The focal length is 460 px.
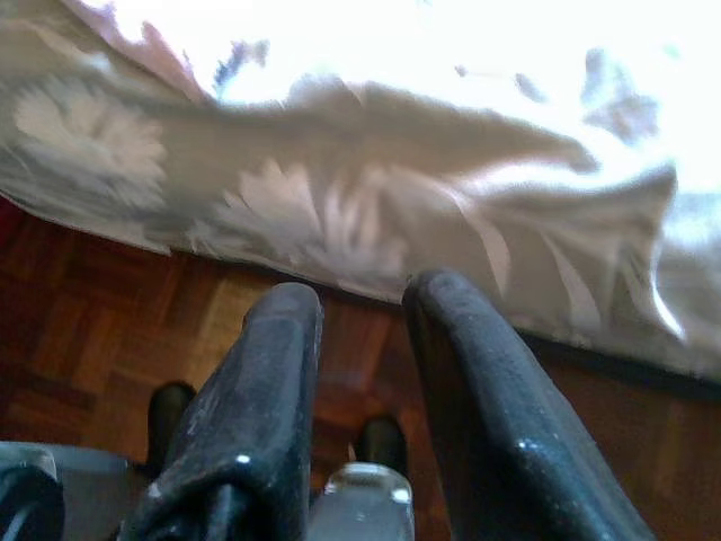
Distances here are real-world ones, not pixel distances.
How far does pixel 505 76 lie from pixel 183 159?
0.637 ft

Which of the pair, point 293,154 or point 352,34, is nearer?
point 352,34

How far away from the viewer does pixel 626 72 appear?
0.715ft

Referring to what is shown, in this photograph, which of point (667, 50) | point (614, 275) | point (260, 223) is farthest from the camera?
point (260, 223)

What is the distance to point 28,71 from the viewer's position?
0.872 feet

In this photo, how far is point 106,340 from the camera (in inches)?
27.80

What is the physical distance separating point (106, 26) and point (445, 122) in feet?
0.615

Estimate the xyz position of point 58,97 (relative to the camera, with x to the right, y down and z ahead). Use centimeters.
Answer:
(-18.1, -10.3, 27.2)

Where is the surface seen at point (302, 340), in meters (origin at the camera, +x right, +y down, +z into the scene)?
(-0.008, 0.011, 0.069)

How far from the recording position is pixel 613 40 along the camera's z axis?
22.1cm

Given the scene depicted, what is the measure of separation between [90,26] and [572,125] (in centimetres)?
25.8

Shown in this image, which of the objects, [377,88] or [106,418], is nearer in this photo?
[377,88]

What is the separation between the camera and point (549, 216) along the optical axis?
250mm

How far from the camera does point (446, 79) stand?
227 millimetres

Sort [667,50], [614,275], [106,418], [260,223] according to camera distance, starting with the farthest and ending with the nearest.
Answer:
1. [106,418]
2. [260,223]
3. [614,275]
4. [667,50]

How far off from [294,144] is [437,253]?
112 mm

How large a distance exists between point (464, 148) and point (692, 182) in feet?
0.382

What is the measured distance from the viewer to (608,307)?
0.945 ft

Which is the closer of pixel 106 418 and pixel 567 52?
pixel 567 52

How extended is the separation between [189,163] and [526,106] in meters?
0.199

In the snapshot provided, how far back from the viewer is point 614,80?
0.716 feet

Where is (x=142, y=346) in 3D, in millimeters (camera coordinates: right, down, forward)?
(-332, 123, 699)

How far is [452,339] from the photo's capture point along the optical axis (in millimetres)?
70
